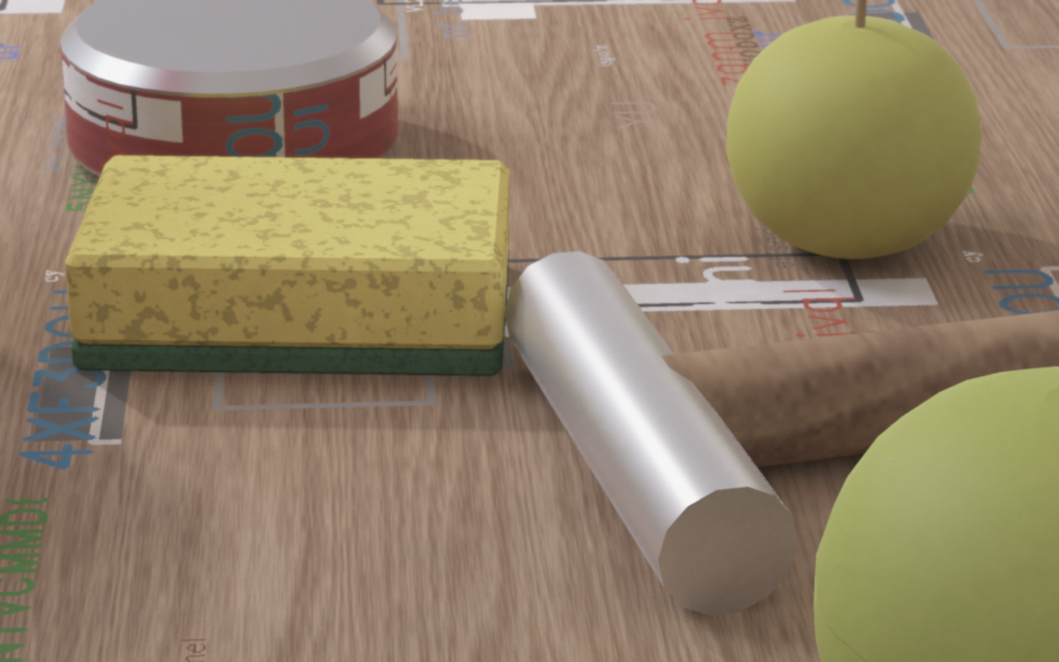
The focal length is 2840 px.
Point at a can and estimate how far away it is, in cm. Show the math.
Pixel: (230, 79)
Endpoints: (64, 91), (397, 69)
Size in pixels = √((397 - 64)² + (91 - 69)²) = 334 px
True size ≈ 8.3 cm
Distance = focal length × true size / size in pixels = 2840 × 8.3 / 334 = 70.6 cm
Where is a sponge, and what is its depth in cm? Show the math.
Pixel: (292, 266)
Endpoints: (65, 262), (508, 268)
Size in pixels = √((508 - 65)² + (268 - 262)²) = 443 px
True size ≈ 9.4 cm
Distance = focal length × true size / size in pixels = 2840 × 9.4 / 443 = 60.3 cm
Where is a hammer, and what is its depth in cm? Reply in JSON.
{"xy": [724, 404], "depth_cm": 56.0}
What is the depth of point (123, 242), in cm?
61.3
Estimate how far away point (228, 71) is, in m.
0.69
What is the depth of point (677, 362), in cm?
56.5
